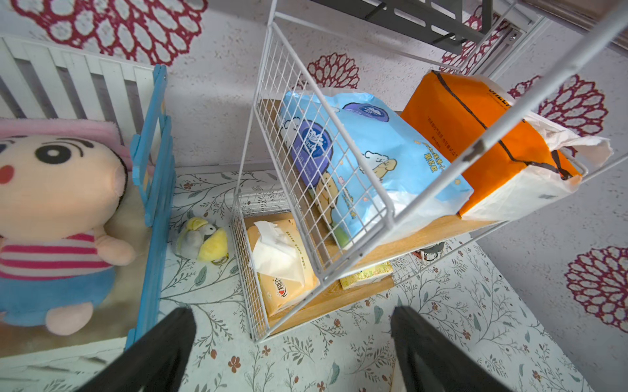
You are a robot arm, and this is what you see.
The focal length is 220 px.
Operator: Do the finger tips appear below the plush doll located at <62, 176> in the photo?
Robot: Yes
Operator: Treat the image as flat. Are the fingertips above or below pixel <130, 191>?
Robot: Below
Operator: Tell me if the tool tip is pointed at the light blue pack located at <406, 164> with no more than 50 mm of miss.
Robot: No
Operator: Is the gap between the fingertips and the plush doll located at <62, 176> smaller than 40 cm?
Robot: Yes
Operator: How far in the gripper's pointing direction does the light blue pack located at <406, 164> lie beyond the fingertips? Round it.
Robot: Approximately 3 in
